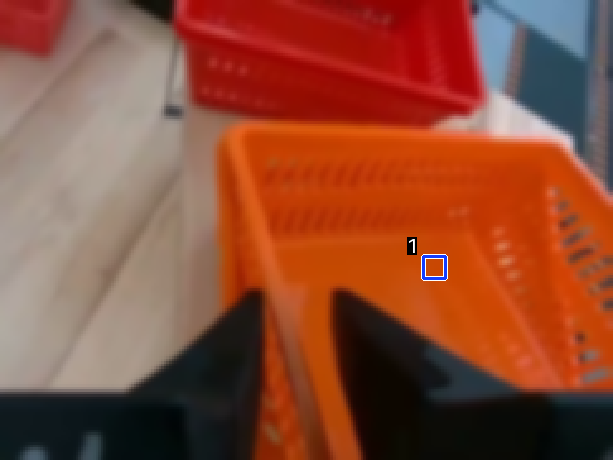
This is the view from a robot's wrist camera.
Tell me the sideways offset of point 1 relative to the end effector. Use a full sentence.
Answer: The lateral shift required before the jaws line up with point 1 is 76 millimetres right.
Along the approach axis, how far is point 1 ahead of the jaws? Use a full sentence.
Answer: In the pointing direction, the distance still to close between the jaws and point 1 is 98 millimetres.
